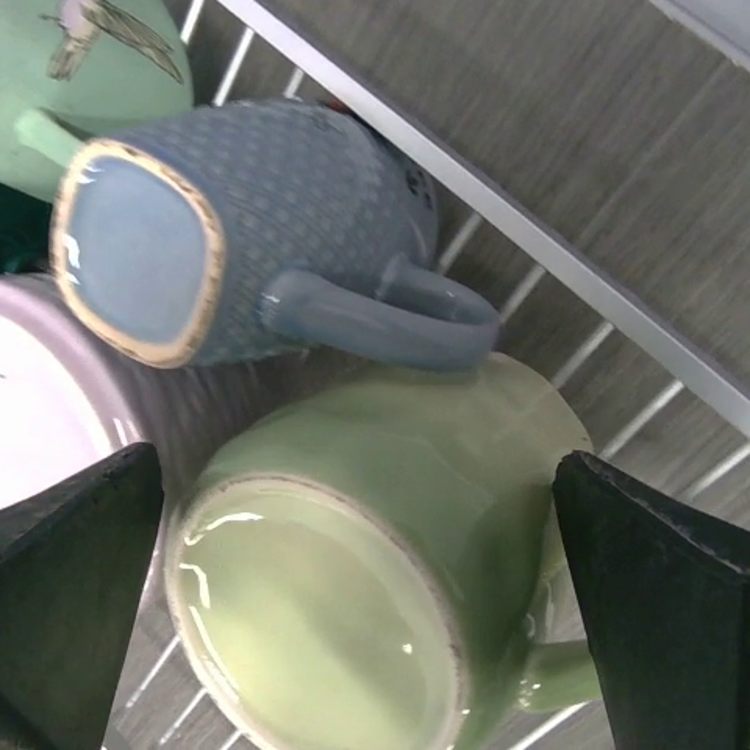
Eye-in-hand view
<question>Advance the TCP 70 mm along its approach direction: would it remain short of the pale green glazed ceramic mug at <16, 77>?</question>
<answer>Yes.</answer>
<question>In image terms, is the pale green glazed ceramic mug at <16, 77> left of the end effector?</question>
<answer>Yes.</answer>
